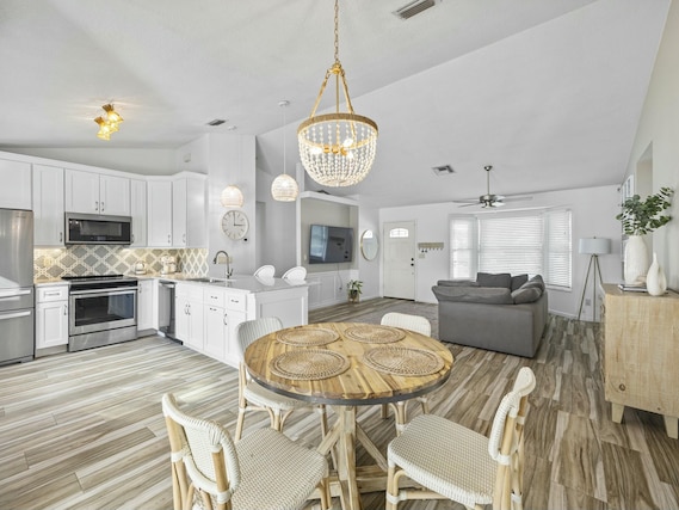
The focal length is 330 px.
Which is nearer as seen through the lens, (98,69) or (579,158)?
(98,69)

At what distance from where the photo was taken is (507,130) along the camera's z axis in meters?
4.61

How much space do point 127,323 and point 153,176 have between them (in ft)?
7.20

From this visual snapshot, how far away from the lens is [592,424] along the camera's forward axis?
8.15ft

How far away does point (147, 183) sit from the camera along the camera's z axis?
4.87 metres

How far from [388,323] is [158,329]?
12.3 ft

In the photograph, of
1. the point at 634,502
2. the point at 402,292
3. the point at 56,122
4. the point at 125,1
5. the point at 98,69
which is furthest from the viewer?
the point at 402,292

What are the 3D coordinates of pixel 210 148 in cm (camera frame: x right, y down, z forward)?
(-192, -158, 488)

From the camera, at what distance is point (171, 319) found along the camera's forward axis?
4.45 metres

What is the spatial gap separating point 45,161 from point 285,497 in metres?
4.85

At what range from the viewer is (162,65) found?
9.32 feet

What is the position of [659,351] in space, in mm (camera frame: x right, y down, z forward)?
(2183, 661, 2297)

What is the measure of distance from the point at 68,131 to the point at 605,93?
20.4 feet

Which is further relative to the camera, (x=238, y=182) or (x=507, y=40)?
(x=238, y=182)

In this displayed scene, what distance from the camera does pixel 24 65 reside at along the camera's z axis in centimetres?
255

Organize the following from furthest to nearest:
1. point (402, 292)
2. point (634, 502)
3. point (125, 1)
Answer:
point (402, 292)
point (125, 1)
point (634, 502)

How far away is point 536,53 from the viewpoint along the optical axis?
330 centimetres

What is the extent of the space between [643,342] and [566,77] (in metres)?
2.80

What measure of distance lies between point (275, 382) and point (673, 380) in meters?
2.66

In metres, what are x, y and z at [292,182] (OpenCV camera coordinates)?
(-0.57, -0.88, 4.01)

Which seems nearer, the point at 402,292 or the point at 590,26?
the point at 590,26

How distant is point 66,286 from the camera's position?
12.9 ft

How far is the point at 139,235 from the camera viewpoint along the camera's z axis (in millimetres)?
4806
